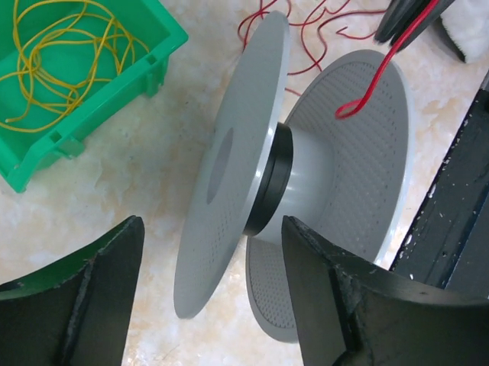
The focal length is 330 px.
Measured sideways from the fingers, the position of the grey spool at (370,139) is 7.8 cm to the right.
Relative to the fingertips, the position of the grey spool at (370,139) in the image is higher.
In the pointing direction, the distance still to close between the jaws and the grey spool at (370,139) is 4.0 cm.
